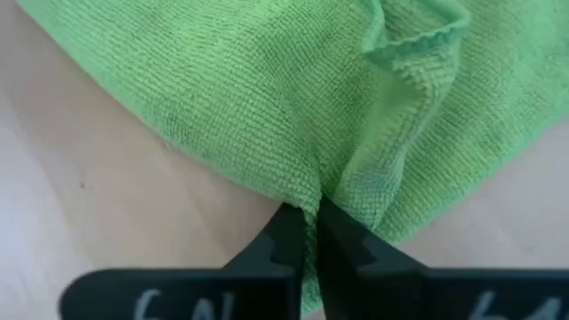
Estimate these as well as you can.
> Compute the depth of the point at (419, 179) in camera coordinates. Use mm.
Approximately 102 mm.
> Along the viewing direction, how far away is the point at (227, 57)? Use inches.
The depth is 4.1 in.
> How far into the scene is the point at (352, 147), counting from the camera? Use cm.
10.5 cm or so.
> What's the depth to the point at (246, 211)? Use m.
It's roughly 0.108 m from the lens.
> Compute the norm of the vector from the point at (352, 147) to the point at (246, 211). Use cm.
Best guess: 4.5 cm.
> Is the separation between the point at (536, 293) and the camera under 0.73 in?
No
